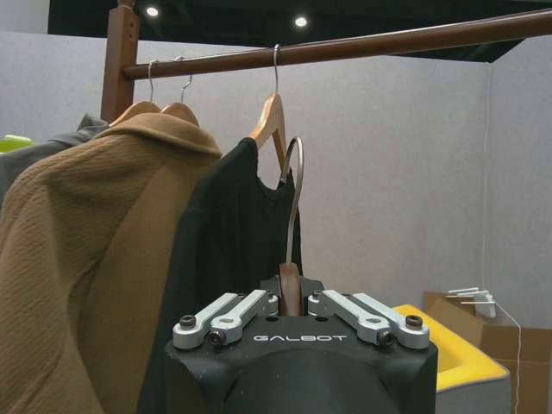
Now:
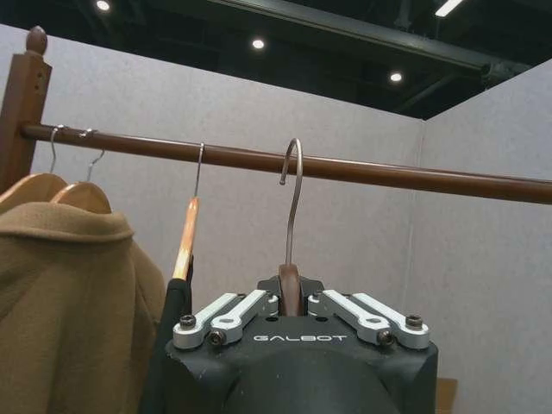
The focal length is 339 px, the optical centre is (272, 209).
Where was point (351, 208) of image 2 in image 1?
[415, 165]
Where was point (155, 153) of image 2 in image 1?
[236, 65]
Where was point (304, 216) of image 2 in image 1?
[367, 179]
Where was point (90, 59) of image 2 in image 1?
[151, 53]
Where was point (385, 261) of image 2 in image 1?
[457, 217]
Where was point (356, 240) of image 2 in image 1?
[424, 198]
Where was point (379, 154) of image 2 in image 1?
[442, 106]
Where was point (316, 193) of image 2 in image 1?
[377, 153]
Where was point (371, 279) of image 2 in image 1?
[444, 237]
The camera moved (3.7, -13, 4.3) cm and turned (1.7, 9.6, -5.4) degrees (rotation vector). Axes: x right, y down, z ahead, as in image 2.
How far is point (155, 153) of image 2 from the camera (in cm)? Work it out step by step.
Same point in image 1: (236, 65)
Lens distortion: small
With the camera's turn undone = (236, 65) rotated by (-1.7, -9.6, 5.4) degrees = (192, 67)
Shift in y = 67 − 153 = -86 px
Pixels from centre = 67 − 209 = -142 px
Depth = (focal length × move down − pixels from centre × move ahead) / shift = (339 × (-13) − (-142) × 4.3) / (-86) = (-4407 − (-610.6)) / (-86) = -3796.4 / (-86) = 44.1 cm
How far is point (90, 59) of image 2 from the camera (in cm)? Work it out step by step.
Same point in image 1: (151, 53)
Lens distortion: small
With the camera's turn undone = (151, 53) rotated by (-1.7, -9.6, 5.4) degrees = (101, 40)
Shift in y = 40 − 59 = -19 px
Pixels from centre = 40 − 209 = -169 px
Depth = (focal length × move down − pixels from centre × move ahead) / shift = (339 × (-13) − (-169) × 4.3) / (-19) = (-4407 − (-726.7)) / (-19) = -3680.3 / (-19) = 193.7 cm
